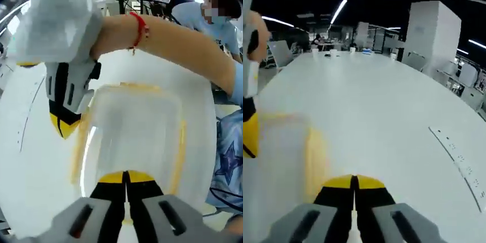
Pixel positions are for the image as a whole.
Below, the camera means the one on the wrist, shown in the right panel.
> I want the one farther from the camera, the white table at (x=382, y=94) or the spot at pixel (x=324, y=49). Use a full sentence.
When the white table at (x=382, y=94) and the spot at pixel (x=324, y=49) are compared by camera distance, the farther is the spot at pixel (x=324, y=49).
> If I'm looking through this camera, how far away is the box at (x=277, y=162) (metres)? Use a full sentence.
The range from the camera to the box at (x=277, y=162) is 0.167m.
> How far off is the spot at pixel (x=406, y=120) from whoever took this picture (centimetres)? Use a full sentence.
The estimated depth of the spot at pixel (x=406, y=120) from the camera is 32.6cm.
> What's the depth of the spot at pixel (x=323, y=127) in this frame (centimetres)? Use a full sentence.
Relative to the camera, the spot at pixel (x=323, y=127) sits at a depth of 26.1cm.
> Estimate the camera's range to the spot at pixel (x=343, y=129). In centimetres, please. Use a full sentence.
Seen from the camera, the spot at pixel (x=343, y=129) lies at a depth of 26.5cm.
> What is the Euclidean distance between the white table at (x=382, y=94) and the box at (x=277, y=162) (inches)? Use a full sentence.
A straight line from the white table at (x=382, y=94) to the box at (x=277, y=162) would be 15.8in long.
